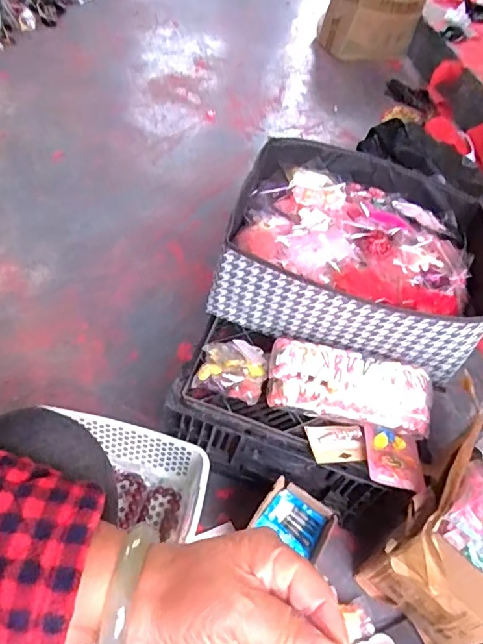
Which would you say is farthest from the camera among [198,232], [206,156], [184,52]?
[184,52]

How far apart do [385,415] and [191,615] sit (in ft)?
1.709

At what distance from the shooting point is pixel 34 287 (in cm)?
106.0

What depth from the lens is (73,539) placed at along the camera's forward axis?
255 millimetres

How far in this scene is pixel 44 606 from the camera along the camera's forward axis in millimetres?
241

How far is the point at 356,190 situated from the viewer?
89.3 centimetres

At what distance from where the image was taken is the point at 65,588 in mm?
244

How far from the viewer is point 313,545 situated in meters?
0.711

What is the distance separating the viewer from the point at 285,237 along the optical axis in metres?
0.741

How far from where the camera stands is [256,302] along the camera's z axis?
2.480 ft

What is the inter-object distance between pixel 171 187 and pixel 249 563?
49.08 inches

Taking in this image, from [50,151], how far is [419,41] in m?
1.646

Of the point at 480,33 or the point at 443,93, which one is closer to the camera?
the point at 443,93

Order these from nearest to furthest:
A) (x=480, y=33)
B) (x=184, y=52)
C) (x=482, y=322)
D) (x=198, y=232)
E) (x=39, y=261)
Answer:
(x=482, y=322) → (x=39, y=261) → (x=198, y=232) → (x=184, y=52) → (x=480, y=33)

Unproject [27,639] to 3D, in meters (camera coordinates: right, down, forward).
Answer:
(-0.103, 0.152, 0.243)

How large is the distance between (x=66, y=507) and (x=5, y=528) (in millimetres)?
30

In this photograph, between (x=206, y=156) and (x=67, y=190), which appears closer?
(x=67, y=190)

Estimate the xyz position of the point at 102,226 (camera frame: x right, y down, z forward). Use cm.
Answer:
(-34.9, -23.8, 126.8)

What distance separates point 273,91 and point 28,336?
133.7cm

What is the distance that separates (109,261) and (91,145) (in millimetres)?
466

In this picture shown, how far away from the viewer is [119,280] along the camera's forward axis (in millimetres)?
1124

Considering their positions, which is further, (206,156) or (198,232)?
(206,156)

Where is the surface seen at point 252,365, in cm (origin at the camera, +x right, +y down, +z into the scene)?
(1.6, 6.4, 73.4)
